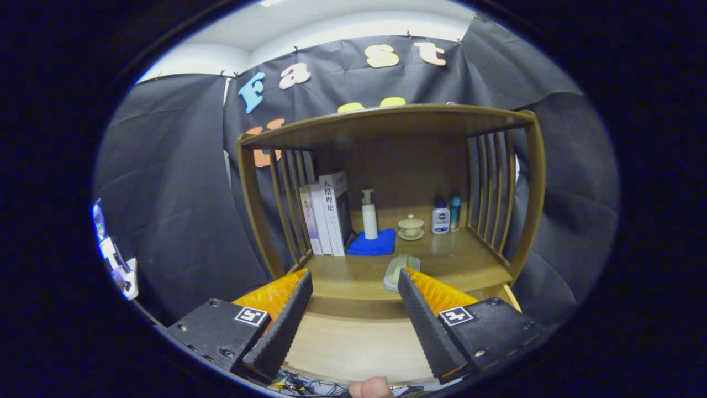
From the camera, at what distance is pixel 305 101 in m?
0.832

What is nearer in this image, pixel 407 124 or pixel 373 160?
pixel 407 124

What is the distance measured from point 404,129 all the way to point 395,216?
352 mm

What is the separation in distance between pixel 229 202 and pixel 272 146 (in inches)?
34.58

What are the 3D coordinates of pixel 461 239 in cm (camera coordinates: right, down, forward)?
(33.6, 13.9, 49.7)

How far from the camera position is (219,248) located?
811 mm

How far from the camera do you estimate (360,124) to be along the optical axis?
30.2cm

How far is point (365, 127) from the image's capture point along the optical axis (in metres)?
0.331

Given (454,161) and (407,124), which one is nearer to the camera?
(407,124)

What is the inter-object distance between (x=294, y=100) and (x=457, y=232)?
1112 millimetres

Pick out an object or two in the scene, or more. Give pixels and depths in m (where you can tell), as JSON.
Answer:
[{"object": "wooden top shelf", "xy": [386, 119], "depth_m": 0.278}, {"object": "blue cloth", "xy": [375, 244], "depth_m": 0.519}, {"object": "pulled-out drawer", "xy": [353, 342]}, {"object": "small lidded cup", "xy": [411, 226], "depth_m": 0.529}, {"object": "white pump bottle", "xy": [369, 215], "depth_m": 0.571}]

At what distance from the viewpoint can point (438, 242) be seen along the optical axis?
0.506 metres

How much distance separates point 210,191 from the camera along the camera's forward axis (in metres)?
0.796

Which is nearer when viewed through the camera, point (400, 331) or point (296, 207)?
point (400, 331)

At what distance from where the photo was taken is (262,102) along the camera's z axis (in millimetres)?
843

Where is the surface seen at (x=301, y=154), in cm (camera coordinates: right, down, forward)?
(-16.9, -16.2, 49.6)

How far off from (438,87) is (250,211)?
41.28 inches

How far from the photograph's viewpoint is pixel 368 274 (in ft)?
1.305
